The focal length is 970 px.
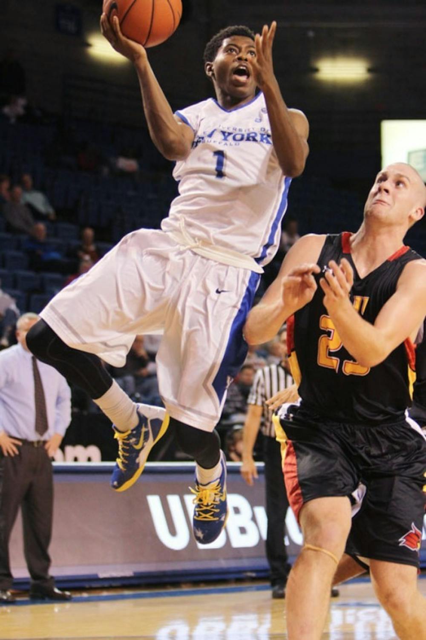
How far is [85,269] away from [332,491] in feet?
31.5

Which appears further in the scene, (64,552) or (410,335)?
(64,552)

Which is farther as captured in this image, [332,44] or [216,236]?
[332,44]

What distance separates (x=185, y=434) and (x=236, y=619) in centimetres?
273

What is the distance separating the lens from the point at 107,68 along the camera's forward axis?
65.4 ft

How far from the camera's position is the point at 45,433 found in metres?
7.95

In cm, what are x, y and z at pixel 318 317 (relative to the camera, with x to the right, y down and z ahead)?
(45, -1, 412)

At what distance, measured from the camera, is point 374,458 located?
157 inches

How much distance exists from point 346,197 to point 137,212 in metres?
5.63

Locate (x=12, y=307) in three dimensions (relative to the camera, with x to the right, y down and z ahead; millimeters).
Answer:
(-2351, -147, 11406)

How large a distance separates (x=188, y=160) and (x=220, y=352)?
926mm

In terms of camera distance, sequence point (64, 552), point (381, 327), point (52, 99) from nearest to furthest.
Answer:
point (381, 327)
point (64, 552)
point (52, 99)

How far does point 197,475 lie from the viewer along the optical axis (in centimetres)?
482

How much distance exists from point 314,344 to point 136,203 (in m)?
12.8

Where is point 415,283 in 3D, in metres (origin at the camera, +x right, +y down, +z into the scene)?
(0.82, -0.15, 3.93)

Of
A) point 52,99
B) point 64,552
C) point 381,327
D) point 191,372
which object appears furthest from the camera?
point 52,99

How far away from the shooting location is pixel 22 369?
313 inches

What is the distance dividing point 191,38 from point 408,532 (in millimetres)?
17888

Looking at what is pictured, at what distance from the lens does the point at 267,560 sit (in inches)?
328

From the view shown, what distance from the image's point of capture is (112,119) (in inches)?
776

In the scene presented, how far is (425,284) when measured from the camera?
13.0ft

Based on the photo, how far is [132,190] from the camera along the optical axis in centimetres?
1712

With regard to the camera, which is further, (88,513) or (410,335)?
(88,513)
